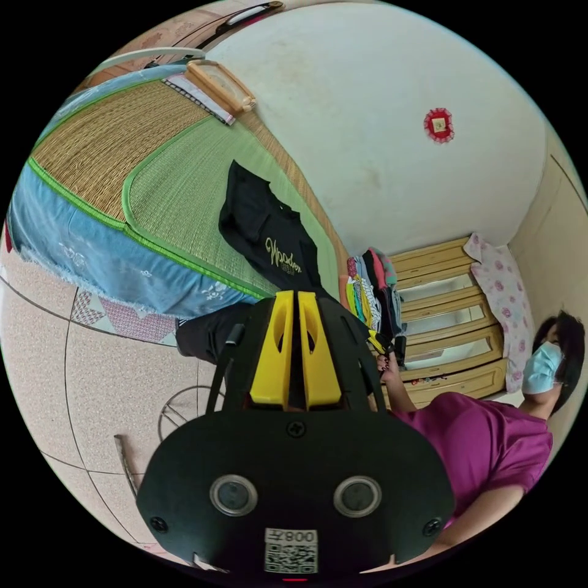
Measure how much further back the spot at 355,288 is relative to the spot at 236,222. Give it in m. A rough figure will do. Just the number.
0.8
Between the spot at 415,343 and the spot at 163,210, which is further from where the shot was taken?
spot at 415,343
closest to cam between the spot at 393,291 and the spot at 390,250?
spot at 393,291
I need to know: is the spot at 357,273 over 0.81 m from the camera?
Yep
